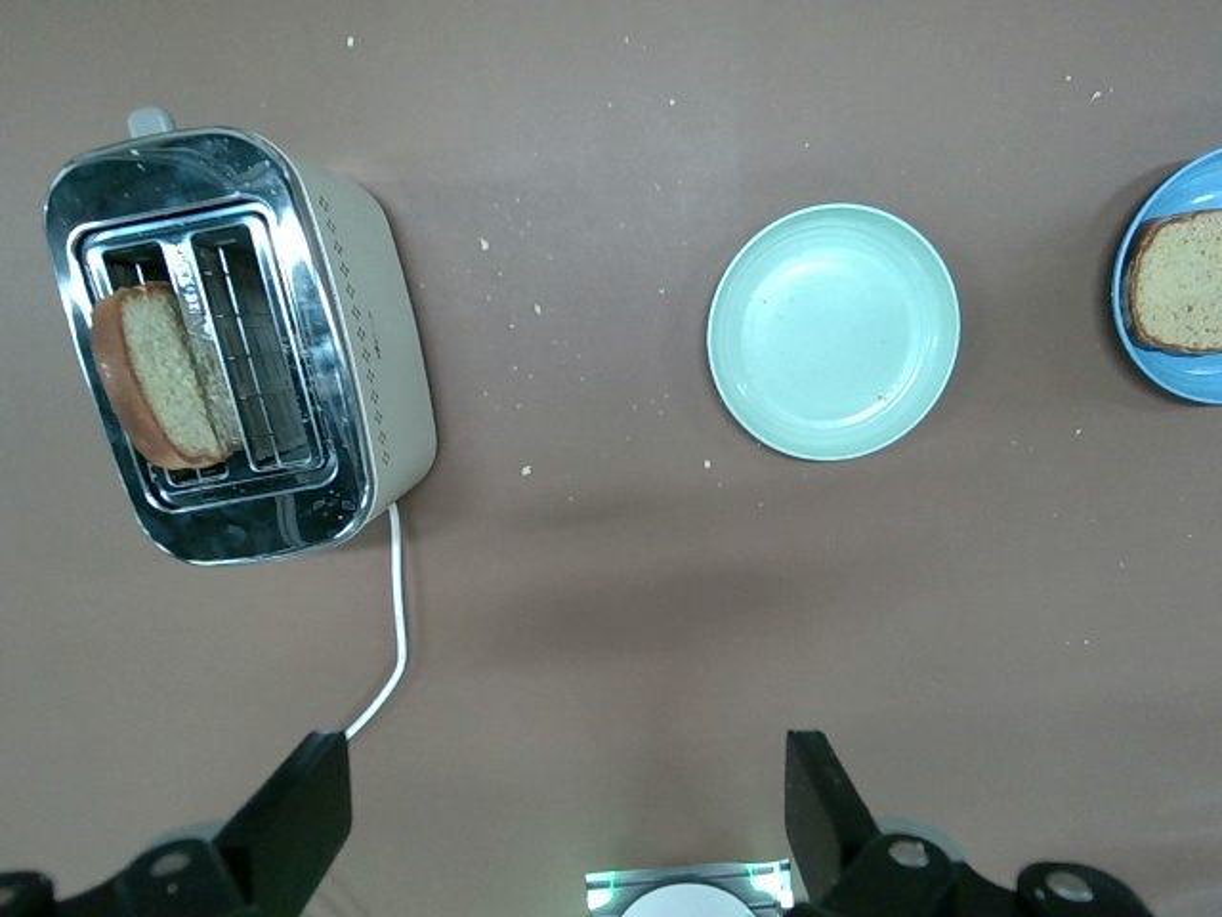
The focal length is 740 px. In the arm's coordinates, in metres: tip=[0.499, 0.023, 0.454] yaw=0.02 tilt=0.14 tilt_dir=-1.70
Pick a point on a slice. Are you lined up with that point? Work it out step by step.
Slice: pixel (163, 377)
Going straight down, the gripper lands at: (616, 417)
Gap right in the image ≈ -0.240 m
Gap up in the image ≈ 0.060 m
Image right, in the arm's axes = (cos(yaw), sin(yaw)) = (cos(0.02), sin(0.02)) = (1.000, 0.020)
Image up, in the arm's axes = (-sin(yaw), cos(yaw)) = (-0.020, 1.000)
Move = gap right × image right + gap up × image up = -0.240 × (1.000, 0.020) + 0.060 × (-0.020, 1.000) = (-0.241, 0.055) m
Goal = tip + move = (0.499, 0.023) + (-0.241, 0.055) = (0.258, 0.078) m
Length of the move = √((-0.241)² + 0.055²) = 0.247 m
Lined up (within 0.02 m)? 0.247 ≥ 0.02, so no
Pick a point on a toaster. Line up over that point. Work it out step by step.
Toaster: pixel (277, 256)
Going straight down, the gripper lands at: (616, 417)
Gap right in the image ≈ -0.184 m
Gap up in the image ≈ 0.123 m
Image right, in the arm's axes = (cos(yaw), sin(yaw)) = (cos(0.02), sin(0.02)) = (1.000, 0.020)
Image up, in the arm's axes = (-sin(yaw), cos(yaw)) = (-0.020, 1.000)
Move = gap right × image right + gap up × image up = -0.184 × (1.000, 0.020) + 0.123 × (-0.020, 1.000) = (-0.186, 0.119) m
Goal = tip + move = (0.499, 0.023) + (-0.186, 0.119) = (0.313, 0.142) m
Length of the move = √((-0.186)² + 0.119²) = 0.221 m
Already lined up (within 0.02 m)? 0.221 ≥ 0.02, so no
